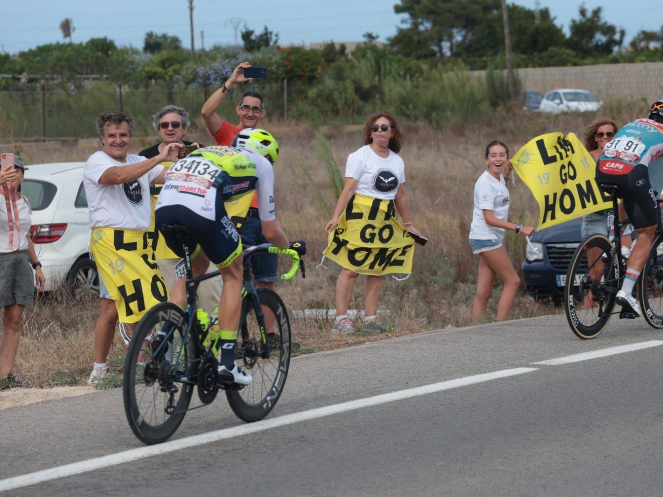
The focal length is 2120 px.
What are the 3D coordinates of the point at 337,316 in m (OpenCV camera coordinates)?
(0.05, 0.61, 18.94)

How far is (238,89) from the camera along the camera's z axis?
80024mm

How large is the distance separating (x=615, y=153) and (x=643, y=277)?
3.57ft

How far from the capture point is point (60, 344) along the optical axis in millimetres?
17280

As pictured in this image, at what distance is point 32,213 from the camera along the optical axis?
894 inches

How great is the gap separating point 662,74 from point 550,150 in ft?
171

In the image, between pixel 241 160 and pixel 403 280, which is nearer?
pixel 241 160

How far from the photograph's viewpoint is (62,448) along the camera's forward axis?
1138 cm

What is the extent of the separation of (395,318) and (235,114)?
49.9 meters

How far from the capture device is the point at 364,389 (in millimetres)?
13858

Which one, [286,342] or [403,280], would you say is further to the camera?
[403,280]

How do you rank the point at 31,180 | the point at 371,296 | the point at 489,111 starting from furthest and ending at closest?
1. the point at 489,111
2. the point at 31,180
3. the point at 371,296

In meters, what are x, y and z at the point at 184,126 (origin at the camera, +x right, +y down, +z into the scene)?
(-1.15, -0.95, 16.59)

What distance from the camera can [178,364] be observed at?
11.1 metres

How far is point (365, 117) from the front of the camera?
71244mm

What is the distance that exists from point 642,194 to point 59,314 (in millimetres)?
6603

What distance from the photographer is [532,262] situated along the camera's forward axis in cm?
2266

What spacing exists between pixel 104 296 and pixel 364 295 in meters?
8.58

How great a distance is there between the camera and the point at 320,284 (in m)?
26.7

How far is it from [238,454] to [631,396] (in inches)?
129

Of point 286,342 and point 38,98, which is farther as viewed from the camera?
point 38,98

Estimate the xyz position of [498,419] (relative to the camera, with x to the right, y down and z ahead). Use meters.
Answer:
(0.97, 1.00, 12.32)

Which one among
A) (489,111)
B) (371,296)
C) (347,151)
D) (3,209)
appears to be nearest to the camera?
(3,209)
